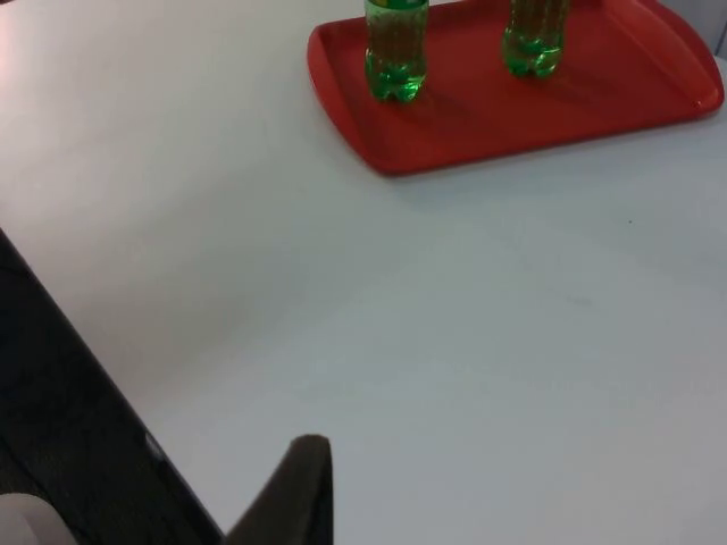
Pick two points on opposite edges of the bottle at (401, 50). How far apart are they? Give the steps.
True size ≈ 5.3 cm
Opposite edges: (367, 50), (424, 51)
Size in pixels = √((424 - 367)² + (51 - 50)²) = 57 px
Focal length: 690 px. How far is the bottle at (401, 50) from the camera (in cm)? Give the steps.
Depth = focal length · true size / size in pixels = 690 · 5.3 / 57 = 64.2 cm
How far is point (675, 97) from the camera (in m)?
0.660
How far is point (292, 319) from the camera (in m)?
0.499
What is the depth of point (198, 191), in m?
0.597
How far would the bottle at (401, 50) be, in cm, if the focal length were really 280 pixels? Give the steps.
Depth = focal length · true size / size in pixels = 280 · 5.3 / 57 = 26.0 cm
